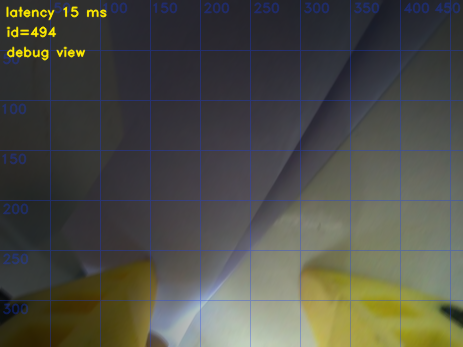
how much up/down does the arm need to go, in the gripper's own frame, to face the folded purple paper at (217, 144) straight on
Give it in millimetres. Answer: Up by 45mm.
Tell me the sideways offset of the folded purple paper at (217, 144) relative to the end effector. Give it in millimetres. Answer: Left by 5mm.
